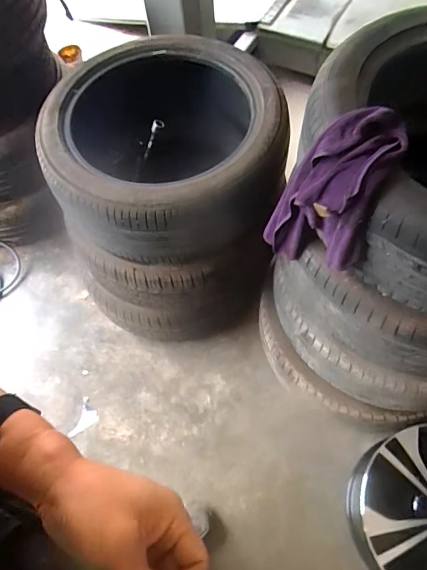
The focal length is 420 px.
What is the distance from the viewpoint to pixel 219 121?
1.320 m

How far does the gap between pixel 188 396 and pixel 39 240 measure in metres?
0.773

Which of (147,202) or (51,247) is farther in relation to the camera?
(51,247)

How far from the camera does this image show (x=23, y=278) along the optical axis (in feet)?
5.116

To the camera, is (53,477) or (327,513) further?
(327,513)

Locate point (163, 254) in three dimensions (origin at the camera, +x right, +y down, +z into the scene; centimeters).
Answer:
(-12.2, -7.3, 103.8)

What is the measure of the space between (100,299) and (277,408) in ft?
2.179

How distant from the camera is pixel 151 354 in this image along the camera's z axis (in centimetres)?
141.2

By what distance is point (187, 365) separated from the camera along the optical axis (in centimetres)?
141.5

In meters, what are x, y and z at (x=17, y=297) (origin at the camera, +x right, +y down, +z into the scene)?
(-0.707, 0.045, 1.536)

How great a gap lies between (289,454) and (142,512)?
3.664 feet

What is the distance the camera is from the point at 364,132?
646 mm

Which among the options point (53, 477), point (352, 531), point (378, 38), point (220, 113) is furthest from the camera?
point (220, 113)

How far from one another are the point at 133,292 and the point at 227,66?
649mm

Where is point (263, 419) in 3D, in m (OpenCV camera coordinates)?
(0.163, 0.435, 1.376)

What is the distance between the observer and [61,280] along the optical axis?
1.544 meters

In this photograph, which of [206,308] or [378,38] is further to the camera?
[206,308]

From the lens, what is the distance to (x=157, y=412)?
1.358m

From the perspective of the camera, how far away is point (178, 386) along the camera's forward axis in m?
1.377

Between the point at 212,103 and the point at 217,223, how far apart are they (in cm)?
53.4

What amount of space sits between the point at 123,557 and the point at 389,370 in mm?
784

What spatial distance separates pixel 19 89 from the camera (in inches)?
48.39

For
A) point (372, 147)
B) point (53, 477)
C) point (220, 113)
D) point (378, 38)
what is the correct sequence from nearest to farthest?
point (53, 477), point (372, 147), point (378, 38), point (220, 113)
